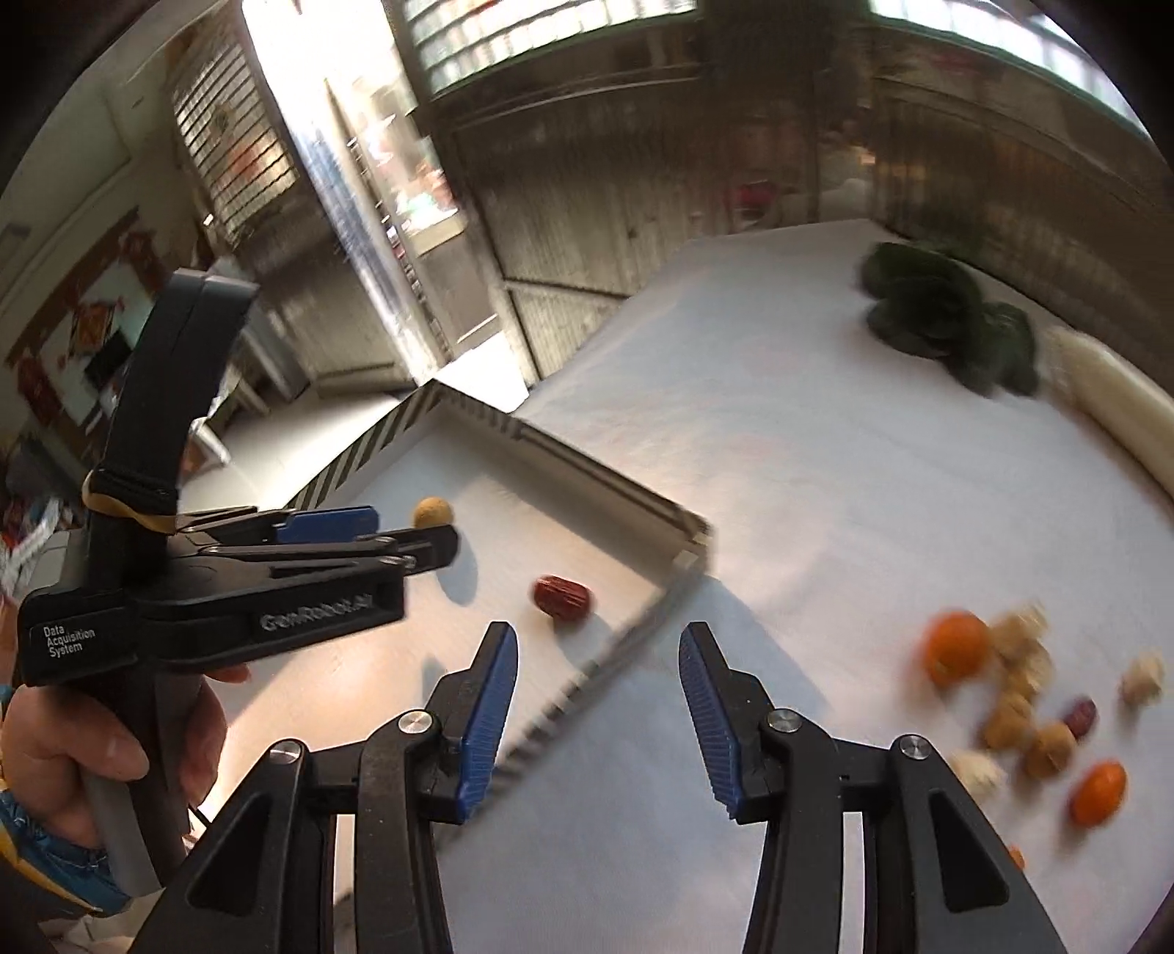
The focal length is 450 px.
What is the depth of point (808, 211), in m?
0.418
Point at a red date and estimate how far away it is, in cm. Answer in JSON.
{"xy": [560, 597], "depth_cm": 19.2}
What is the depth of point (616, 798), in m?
0.154
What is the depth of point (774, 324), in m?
0.306
